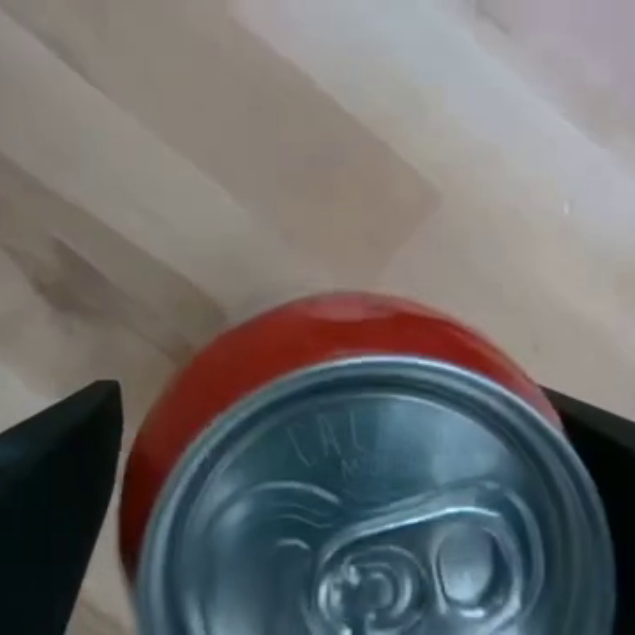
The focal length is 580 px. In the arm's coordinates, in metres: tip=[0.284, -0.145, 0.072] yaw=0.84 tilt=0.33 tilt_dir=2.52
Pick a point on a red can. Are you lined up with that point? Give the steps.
Red can: pixel (330, 328)
Where the gripper would land: (328, 410)
Offset right in the picture ≈ -0.003 m
Offset up in the picture ≈ 0.018 m
Picture right, in the arm's axes = (cos(yaw), sin(yaw)) = (cos(0.84), sin(0.84)) = (0.667, 0.745)
Picture up, in the arm's axes = (-sin(yaw), cos(yaw)) = (-0.745, 0.667)
Move = offset right · picture right + offset up · picture up = -0.003 · (0.667, 0.745) + 0.018 · (-0.745, 0.667) = (-0.015, 0.010) m
Goal = tip + move = (0.284, -0.145) + (-0.015, 0.010) = (0.269, -0.135) m
Length of the move = √((-0.015)² + 0.010²) = 0.018 m
Lined up (within 0.02 m)? 0.018 < 0.02, so yes
